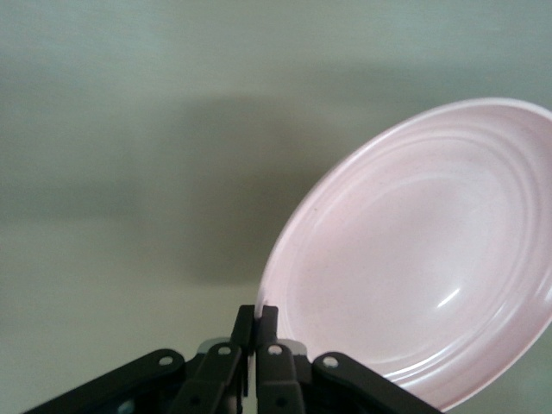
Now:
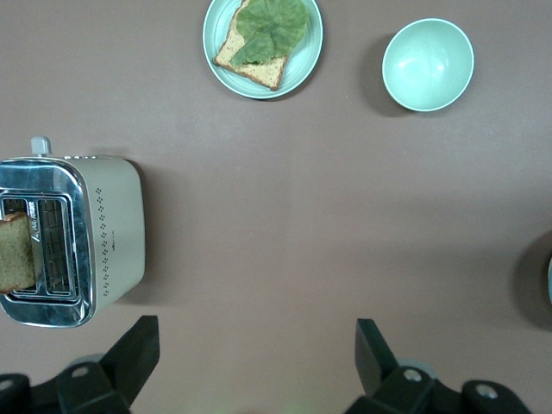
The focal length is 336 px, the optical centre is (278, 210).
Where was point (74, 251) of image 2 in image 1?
out of view
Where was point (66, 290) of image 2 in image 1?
out of view
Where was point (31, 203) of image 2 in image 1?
out of view
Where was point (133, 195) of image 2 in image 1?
out of view
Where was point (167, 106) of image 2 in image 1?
out of view
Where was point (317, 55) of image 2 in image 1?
out of view
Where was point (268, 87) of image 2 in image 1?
out of view
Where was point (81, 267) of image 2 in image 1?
out of view
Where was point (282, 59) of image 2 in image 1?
out of view
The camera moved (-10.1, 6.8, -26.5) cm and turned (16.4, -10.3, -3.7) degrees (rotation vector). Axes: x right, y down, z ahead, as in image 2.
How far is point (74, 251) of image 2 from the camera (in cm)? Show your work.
Match in image 1: out of view, so can't triangulate
Estimated depth ~ 46.8 cm
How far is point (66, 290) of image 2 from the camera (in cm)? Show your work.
Match in image 1: out of view, so can't triangulate
Estimated depth ~ 49.0 cm
